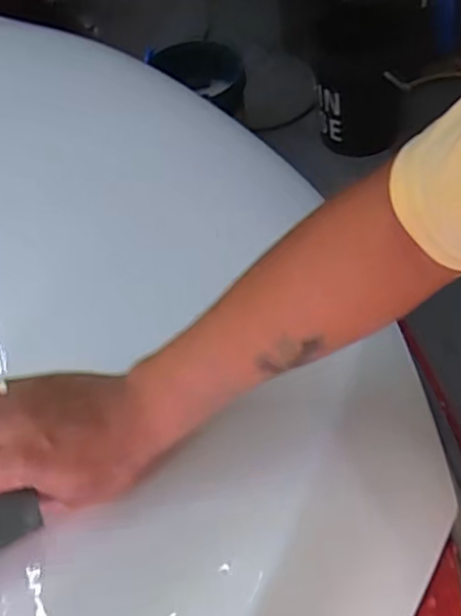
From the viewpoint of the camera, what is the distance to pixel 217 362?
41.9cm

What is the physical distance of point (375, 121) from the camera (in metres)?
1.96

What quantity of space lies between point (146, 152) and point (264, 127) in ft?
2.74

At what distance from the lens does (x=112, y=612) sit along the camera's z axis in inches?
16.59

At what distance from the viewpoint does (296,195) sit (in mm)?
1533

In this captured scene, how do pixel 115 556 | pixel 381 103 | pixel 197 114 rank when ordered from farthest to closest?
pixel 381 103 > pixel 197 114 > pixel 115 556

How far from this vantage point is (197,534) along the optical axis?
18.59 inches

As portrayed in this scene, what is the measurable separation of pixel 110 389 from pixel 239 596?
17.5cm

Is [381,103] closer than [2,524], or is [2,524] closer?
[2,524]

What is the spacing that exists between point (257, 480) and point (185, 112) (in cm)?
93.0

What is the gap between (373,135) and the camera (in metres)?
1.99

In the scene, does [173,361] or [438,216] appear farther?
[173,361]

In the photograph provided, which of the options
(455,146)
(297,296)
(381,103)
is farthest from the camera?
(381,103)

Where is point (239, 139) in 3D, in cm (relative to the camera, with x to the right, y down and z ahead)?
(2.1, -37.5, 133.8)

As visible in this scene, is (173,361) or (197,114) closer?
(173,361)

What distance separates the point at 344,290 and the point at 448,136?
11.7 centimetres

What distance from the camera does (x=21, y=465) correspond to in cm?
40.8

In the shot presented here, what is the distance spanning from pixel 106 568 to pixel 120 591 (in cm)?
1.8

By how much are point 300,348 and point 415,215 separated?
0.12 m

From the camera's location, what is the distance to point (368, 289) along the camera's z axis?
0.40m

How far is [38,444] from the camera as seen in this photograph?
0.41m

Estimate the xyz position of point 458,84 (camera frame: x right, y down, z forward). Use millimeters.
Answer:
(855, -837, 2177)

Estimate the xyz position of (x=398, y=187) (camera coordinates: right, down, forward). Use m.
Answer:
(0.103, -0.074, 0.360)
